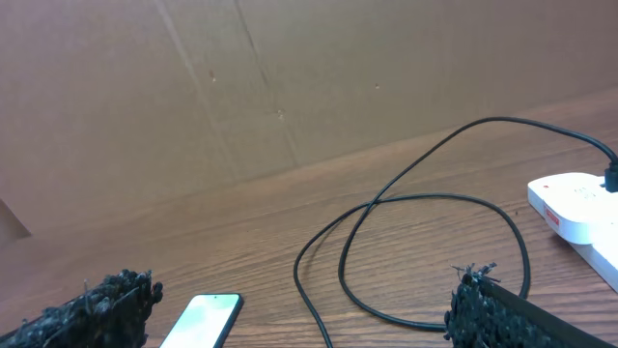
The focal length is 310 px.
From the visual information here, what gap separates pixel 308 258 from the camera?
1.302ft

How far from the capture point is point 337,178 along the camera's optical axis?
0.559 metres

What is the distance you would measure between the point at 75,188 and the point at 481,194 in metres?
0.899

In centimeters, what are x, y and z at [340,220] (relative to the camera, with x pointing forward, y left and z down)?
(44.3, -4.8, 6.8)

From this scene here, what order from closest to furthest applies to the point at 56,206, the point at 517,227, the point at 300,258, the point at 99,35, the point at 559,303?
the point at 559,303 < the point at 517,227 < the point at 300,258 < the point at 99,35 < the point at 56,206

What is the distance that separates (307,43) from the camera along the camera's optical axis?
0.556 metres

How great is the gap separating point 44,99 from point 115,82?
188 mm

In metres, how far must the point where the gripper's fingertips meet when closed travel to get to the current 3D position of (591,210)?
0.273

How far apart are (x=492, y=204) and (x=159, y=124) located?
632 mm

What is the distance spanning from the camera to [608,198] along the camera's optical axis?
0.246 meters

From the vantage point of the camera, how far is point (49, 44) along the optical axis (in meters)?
0.629

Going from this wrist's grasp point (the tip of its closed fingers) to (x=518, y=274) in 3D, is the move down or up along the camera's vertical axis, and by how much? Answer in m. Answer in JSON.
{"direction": "down", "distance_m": 0.057}

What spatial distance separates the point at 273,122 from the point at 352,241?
0.326 meters

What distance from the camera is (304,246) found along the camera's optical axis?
422mm

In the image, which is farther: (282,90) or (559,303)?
(282,90)

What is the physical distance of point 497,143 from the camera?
47.8 centimetres

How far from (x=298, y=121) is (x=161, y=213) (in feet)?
1.218

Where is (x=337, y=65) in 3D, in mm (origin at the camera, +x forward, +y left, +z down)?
(565, -57, -193)

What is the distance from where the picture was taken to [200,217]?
23.98 inches

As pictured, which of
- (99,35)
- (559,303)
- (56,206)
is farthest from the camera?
(56,206)

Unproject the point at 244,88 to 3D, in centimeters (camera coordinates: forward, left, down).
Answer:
(61.1, 11.9, -16.4)

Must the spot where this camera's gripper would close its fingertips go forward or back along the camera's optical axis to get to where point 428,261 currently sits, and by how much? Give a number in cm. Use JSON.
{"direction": "forward", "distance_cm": 23.3}

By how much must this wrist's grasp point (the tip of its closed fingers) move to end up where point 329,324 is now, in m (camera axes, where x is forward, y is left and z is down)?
(0.208, -0.023, 0.112)

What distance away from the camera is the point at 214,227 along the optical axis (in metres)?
0.553

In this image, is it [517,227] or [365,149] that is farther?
[365,149]

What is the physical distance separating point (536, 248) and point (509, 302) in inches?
11.23

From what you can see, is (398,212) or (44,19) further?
(44,19)
